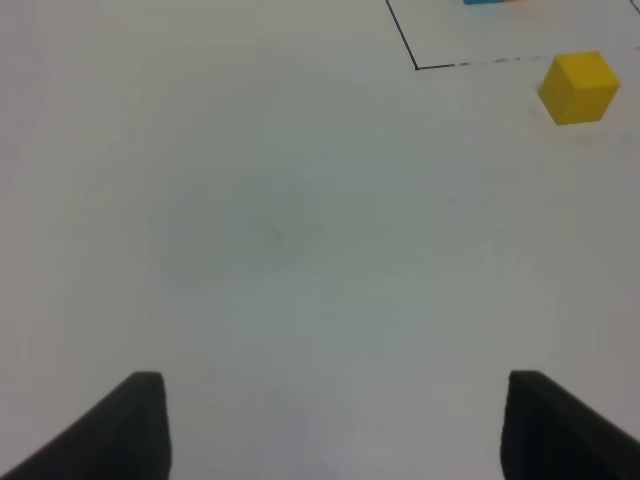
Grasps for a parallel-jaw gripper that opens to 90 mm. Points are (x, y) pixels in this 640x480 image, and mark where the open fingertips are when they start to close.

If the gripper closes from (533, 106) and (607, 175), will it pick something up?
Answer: No

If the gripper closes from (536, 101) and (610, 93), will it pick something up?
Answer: Yes

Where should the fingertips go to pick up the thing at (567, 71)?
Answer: [[533, 69], [606, 131]]

